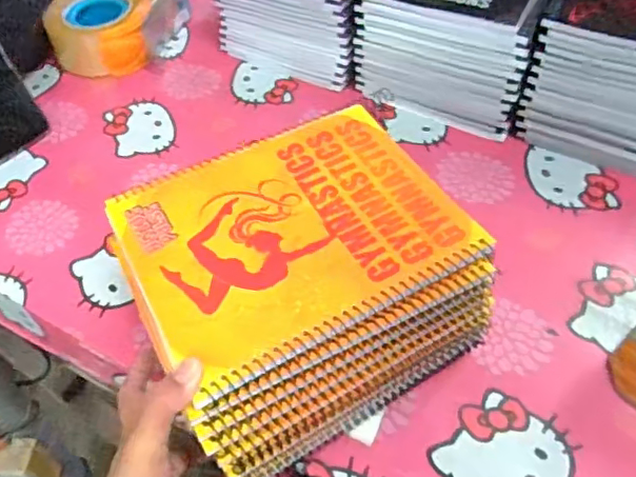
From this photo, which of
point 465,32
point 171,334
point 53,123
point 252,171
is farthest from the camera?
point 53,123

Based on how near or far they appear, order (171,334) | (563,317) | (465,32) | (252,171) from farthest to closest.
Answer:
1. (465,32)
2. (563,317)
3. (252,171)
4. (171,334)

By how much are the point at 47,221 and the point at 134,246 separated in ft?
0.680

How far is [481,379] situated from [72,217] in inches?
14.56

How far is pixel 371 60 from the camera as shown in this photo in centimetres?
58.7

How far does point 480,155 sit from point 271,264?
0.298 metres

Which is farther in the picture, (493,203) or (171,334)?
(493,203)

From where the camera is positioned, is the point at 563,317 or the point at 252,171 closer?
the point at 252,171

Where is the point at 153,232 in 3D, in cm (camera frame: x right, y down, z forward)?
(-10.5, -0.4, 36.7)

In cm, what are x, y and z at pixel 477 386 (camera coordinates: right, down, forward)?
(11.1, 10.4, 43.7)

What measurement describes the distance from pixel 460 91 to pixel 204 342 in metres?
0.370

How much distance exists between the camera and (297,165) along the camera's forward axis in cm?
40.3

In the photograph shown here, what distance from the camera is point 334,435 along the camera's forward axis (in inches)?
15.77

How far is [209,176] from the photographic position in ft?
1.303

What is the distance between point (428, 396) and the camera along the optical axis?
431mm

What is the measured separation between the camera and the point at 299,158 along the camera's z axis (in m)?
0.407

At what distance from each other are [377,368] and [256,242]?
0.345ft

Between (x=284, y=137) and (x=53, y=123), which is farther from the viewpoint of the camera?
(x=53, y=123)

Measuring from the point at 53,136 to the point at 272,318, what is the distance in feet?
1.232

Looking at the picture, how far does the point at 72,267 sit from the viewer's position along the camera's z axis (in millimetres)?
488

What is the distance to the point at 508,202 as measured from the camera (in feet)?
1.761

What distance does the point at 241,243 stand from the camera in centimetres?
36.6

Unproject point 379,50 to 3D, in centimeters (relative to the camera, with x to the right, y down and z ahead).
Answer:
(5.9, -18.4, 57.5)
